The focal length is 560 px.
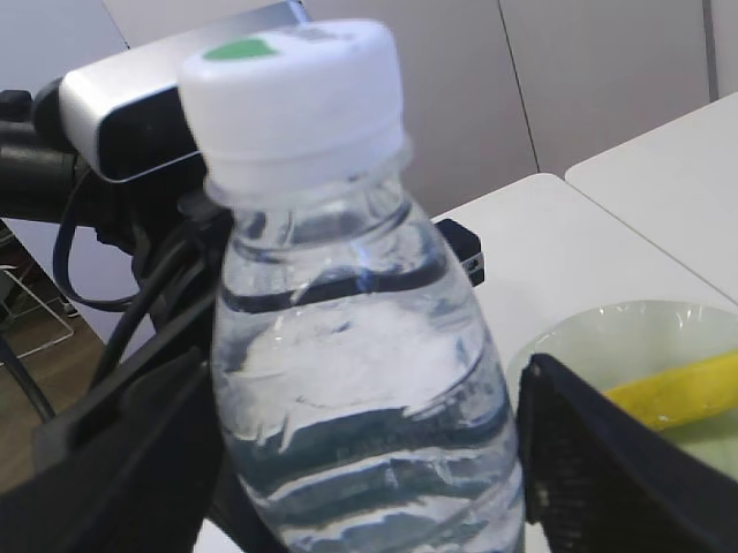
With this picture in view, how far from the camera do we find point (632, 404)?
0.421 meters

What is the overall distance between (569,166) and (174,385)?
1.538 m

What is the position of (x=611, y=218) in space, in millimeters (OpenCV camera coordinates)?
(286, -44, 677)

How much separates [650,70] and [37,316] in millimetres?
3155

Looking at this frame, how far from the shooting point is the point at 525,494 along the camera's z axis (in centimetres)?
11.4

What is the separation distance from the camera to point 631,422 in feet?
0.294

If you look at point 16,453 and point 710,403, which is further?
point 16,453

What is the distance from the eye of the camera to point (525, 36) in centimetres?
133.1

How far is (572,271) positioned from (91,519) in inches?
24.19

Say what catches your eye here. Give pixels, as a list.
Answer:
- white cap (293, 93)

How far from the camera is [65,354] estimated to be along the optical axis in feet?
8.782

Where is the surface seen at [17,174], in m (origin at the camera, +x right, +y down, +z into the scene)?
(-0.162, -0.037, 0.261)

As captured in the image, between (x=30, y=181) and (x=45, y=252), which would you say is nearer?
(x=30, y=181)

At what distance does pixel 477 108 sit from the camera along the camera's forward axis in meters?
1.392

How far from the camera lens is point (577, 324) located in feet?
1.584

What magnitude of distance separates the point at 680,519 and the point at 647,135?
2.758 ft

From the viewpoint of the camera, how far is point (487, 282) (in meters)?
0.664

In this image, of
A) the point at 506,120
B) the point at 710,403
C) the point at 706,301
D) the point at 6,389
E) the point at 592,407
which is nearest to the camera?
the point at 592,407
